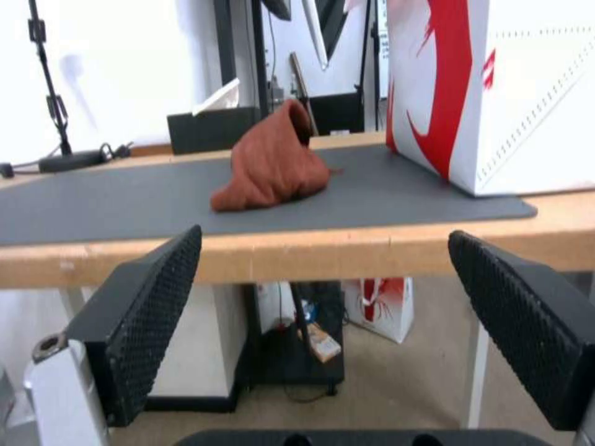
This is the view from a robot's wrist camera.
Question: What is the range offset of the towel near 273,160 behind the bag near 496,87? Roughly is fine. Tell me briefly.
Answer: Around 61 millimeters deeper.

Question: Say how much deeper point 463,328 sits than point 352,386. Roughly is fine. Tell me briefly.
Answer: Point 463,328 sits 189 millimeters further back.

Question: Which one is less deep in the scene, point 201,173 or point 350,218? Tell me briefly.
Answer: It looks like point 350,218 is nearer.

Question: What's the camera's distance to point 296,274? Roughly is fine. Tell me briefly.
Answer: I'd say 228 millimeters.

